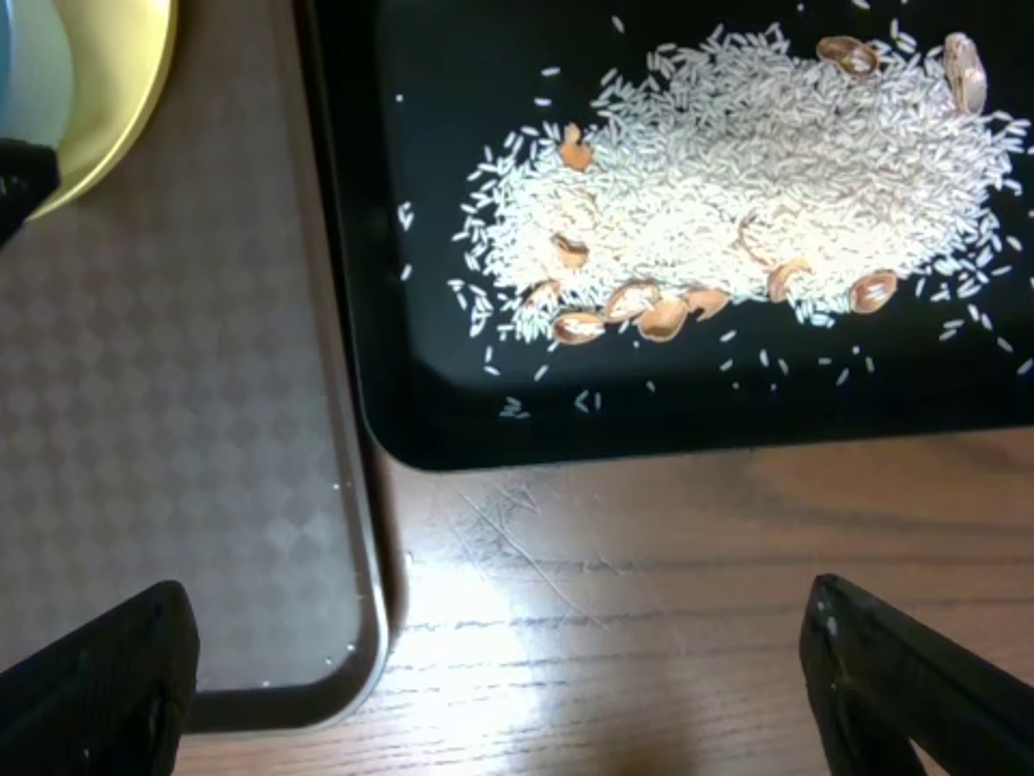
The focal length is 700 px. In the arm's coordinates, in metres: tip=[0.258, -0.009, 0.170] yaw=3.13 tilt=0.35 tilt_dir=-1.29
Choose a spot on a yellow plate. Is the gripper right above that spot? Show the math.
Yellow plate: at (119, 31)
Where the gripper would land: (535, 434)
Error right in the picture ≈ -0.162 m
Error up in the picture ≈ 0.154 m
Picture right, in the arm's axes = (cos(yaw), sin(yaw)) = (cos(3.13), sin(3.13)) = (-1.000, 0.012)
Picture up, in the arm's axes = (-sin(yaw), cos(yaw)) = (-0.012, -1.000)
Move = error right · picture right + error up · picture up = -0.162 · (-1.000, 0.012) + 0.154 · (-0.012, -1.000) = (0.160, -0.156) m
Goal = tip + move = (0.258, -0.009) + (0.160, -0.156) = (0.418, -0.165) m
Length of the move = √(0.160² + (-0.156)²) = 0.223 m
Lined up (within 0.02 m)? 0.223 ≥ 0.02, so no
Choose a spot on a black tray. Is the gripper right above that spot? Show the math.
Black tray: at (455, 54)
Where the gripper would land: (535, 434)
Error right in the picture ≈ -0.032 m
Error up in the picture ≈ 0.143 m
Picture right, in the arm's axes = (cos(yaw), sin(yaw)) = (cos(3.13), sin(3.13)) = (-1.000, 0.012)
Picture up, in the arm's axes = (-sin(yaw), cos(yaw)) = (-0.012, -1.000)
Move = error right · picture right + error up · picture up = -0.032 · (-1.000, 0.012) + 0.143 · (-0.012, -1.000) = (0.030, -0.143) m
Goal = tip + move = (0.258, -0.009) + (0.030, -0.143) = (0.288, -0.152) m
Length of the move = √(0.030² + (-0.143)²) = 0.146 m
Lined up (within 0.02 m)? 0.146 ≥ 0.02, so no
